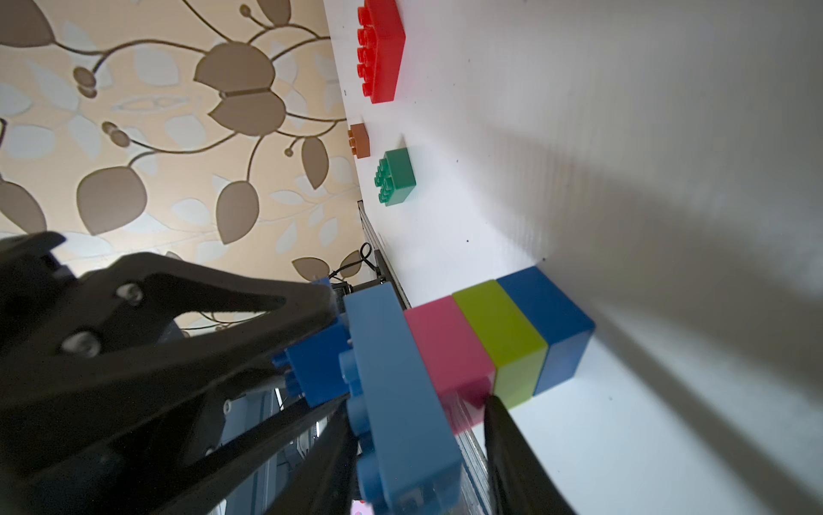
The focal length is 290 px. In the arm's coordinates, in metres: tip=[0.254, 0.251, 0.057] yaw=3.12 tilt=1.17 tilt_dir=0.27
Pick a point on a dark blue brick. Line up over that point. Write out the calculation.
Dark blue brick: at (316, 361)
Spot straight below the gripper: (554, 351)
Offset right in the image: about -0.034 m
Offset up in the image: about -0.003 m
Image right, in the arm's axes = (cos(yaw), sin(yaw)) = (cos(3.12), sin(3.12)) = (-1.000, 0.022)
Image up, in the arm's axes = (-sin(yaw), cos(yaw)) = (-0.022, -1.000)
Move = offset right * image right + offset up * image up = -0.034 * (-1.000, 0.022) + (-0.003) * (-0.022, -1.000) = (0.034, 0.002) m
Target = tip + move = (0.254, 0.251) + (0.034, 0.002) = (0.288, 0.253) m
Distance to move = sqrt(0.034^2 + 0.002^2) = 0.034 m
Lined up before the move (within 0.02 m)? 0.034 >= 0.02, so no
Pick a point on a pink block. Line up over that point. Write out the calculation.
Pink block: at (473, 347)
Spot straight below the gripper: (554, 351)
Offset right in the image: about -0.003 m
Offset up in the image: about 0.020 m
Image right, in the arm's axes = (cos(yaw), sin(yaw)) = (cos(3.12), sin(3.12)) = (-1.000, 0.022)
Image up, in the arm's axes = (-sin(yaw), cos(yaw)) = (-0.022, -1.000)
Move = offset right * image right + offset up * image up = -0.003 * (-1.000, 0.022) + 0.020 * (-0.022, -1.000) = (0.003, -0.020) m
Target = tip + move = (0.254, 0.251) + (0.003, -0.020) = (0.257, 0.231) m
Distance to move = sqrt(0.003^2 + (-0.020)^2) = 0.02022 m
Lined up before the move (within 0.02 m)? 0.02022 >= 0.02, so no
